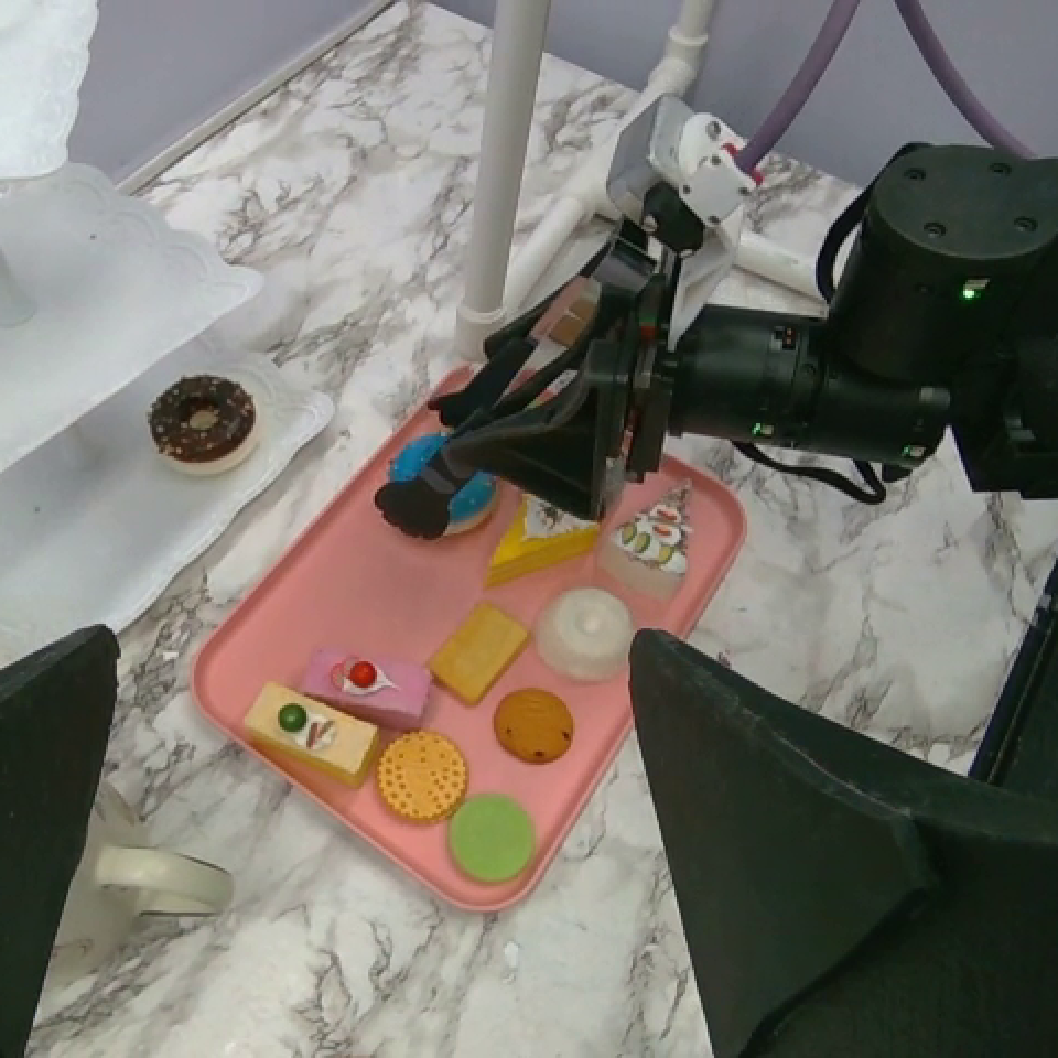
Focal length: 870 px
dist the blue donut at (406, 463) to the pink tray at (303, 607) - 10 cm.
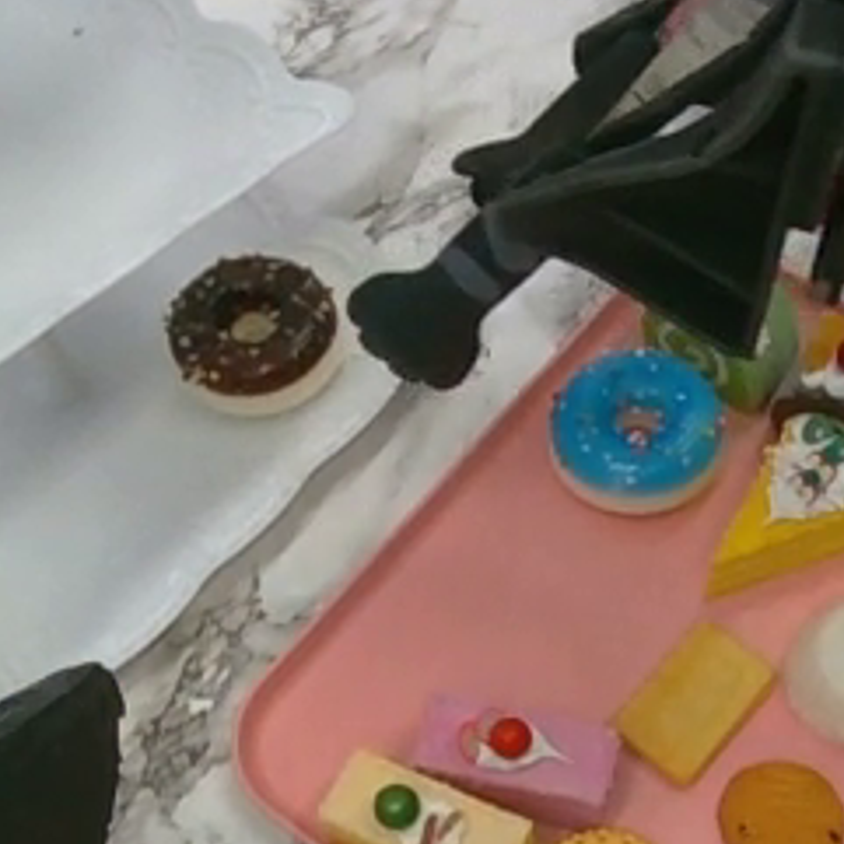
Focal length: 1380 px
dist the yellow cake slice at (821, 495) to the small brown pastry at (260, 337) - 23 cm.
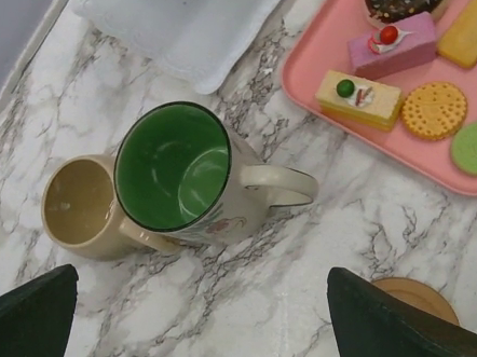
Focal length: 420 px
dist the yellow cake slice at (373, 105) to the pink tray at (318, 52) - 9 cm.
